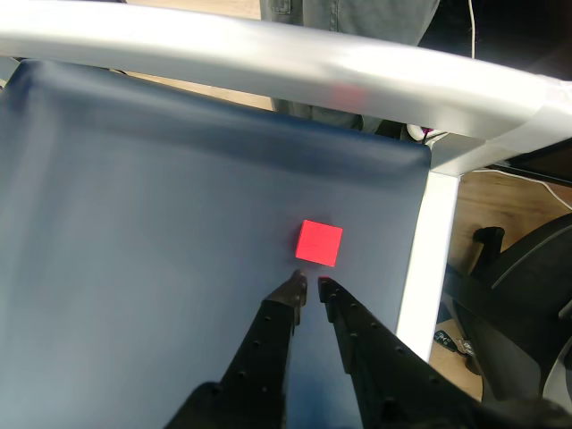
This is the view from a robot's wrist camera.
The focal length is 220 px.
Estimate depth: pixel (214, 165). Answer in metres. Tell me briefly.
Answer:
About 0.157 meters.
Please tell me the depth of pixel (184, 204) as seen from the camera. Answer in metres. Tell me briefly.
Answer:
0.157 meters, roughly.
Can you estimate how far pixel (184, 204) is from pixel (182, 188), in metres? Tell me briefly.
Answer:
Around 0.012 meters.
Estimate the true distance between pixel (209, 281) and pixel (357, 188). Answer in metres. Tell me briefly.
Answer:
Roughly 0.125 meters in a straight line.
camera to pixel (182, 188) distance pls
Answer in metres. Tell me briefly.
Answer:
0.157 meters, roughly.
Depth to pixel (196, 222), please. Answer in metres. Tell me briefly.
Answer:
Its depth is about 0.157 meters.
